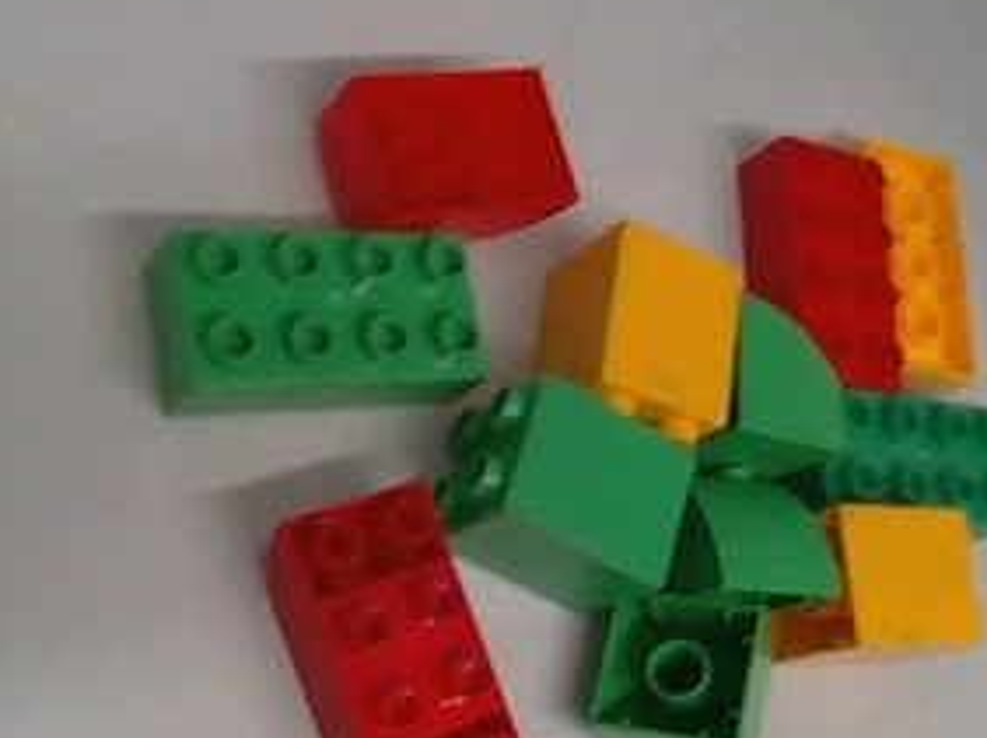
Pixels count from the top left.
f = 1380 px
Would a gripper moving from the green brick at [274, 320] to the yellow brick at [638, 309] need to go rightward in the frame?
yes

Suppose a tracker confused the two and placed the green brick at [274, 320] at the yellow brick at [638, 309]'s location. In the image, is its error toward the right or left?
right

